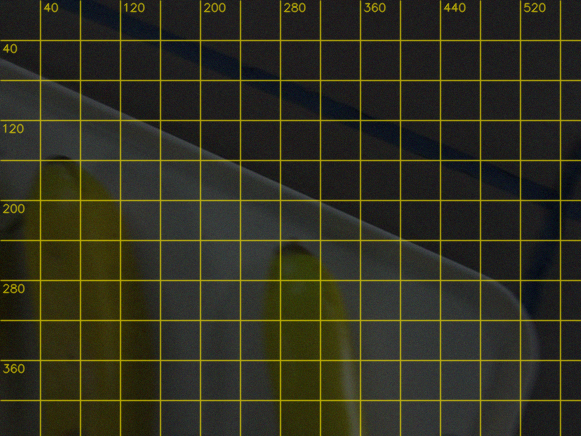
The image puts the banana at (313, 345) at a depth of 15 centimeters.
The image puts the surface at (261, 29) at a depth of 21 centimeters.
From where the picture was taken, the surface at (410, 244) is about 19 centimeters away.
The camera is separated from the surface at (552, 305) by 20 centimeters.
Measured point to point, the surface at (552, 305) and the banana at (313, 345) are 12 centimeters apart.
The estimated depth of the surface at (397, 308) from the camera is 19 centimeters.
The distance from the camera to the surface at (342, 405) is 15 centimeters.
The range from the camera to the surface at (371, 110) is 20 centimeters.
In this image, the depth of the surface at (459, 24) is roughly 21 centimeters.
